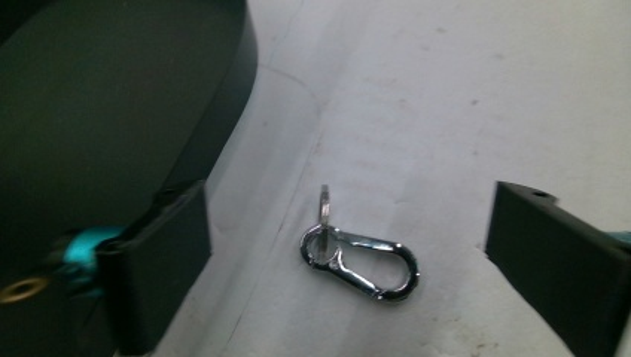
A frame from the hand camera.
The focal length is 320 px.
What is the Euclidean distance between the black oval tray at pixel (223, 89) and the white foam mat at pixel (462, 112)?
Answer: 11.1 cm
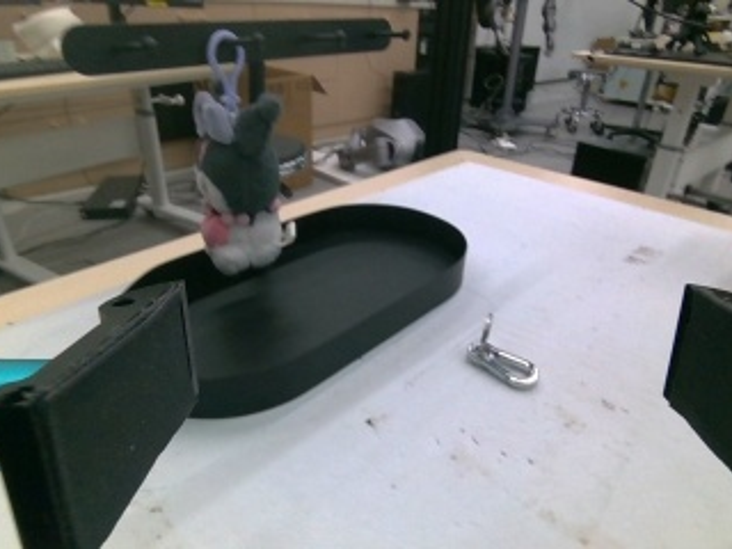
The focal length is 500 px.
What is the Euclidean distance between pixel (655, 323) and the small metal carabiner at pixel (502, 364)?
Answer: 14.7 cm
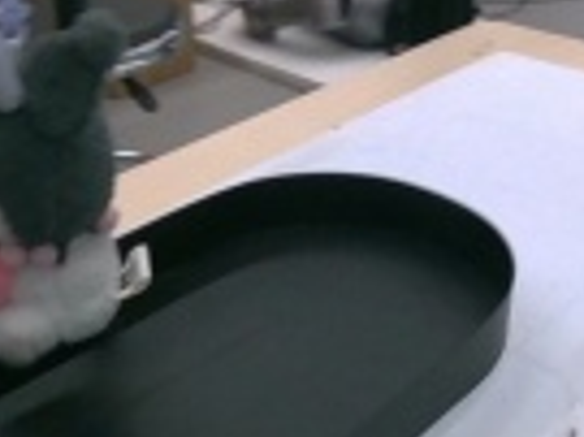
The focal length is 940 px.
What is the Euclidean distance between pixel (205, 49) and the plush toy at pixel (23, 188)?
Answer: 231.6 cm
